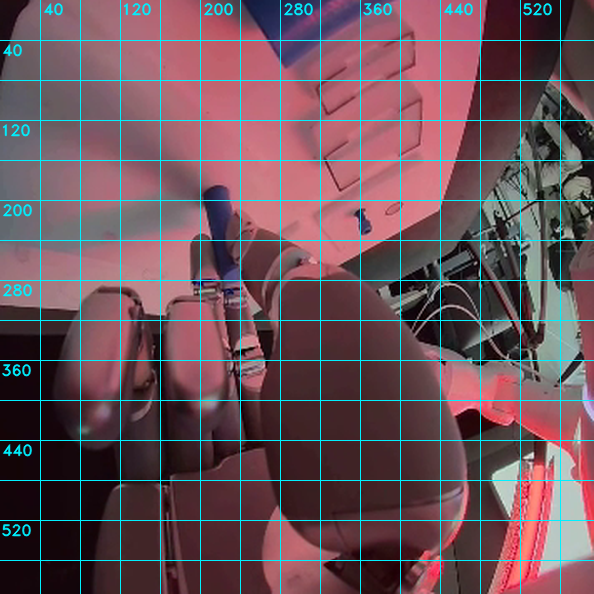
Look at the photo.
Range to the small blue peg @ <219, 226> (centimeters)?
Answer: approximately 12.3 cm
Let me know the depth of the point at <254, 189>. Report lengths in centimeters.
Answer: approximately 15.4 cm
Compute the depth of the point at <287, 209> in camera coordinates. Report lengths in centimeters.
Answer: approximately 18.9 cm
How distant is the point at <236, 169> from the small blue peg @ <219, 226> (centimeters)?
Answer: approximately 3.4 cm
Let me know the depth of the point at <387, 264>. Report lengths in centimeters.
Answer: approximately 47.1 cm
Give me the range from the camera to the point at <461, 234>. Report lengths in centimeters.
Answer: approximately 48.3 cm
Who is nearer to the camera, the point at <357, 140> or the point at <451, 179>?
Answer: the point at <357, 140>
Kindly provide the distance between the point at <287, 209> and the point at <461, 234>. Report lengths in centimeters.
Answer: approximately 52.5 cm
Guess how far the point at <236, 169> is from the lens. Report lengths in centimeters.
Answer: approximately 13.2 cm
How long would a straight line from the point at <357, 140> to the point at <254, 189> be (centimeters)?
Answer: approximately 7.6 cm
